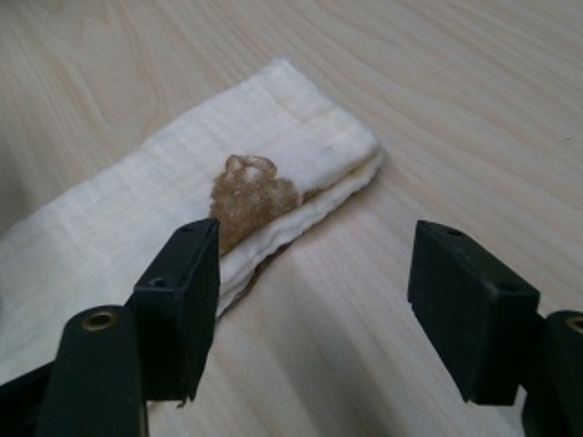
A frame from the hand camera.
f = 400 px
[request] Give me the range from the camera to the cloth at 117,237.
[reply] 0.155 metres
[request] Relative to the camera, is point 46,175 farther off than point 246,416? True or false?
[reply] true
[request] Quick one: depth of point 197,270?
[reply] 0.077 metres
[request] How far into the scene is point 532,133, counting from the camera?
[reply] 0.173 metres
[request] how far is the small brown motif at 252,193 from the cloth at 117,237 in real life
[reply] 0.057 metres
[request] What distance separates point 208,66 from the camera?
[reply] 0.205 metres
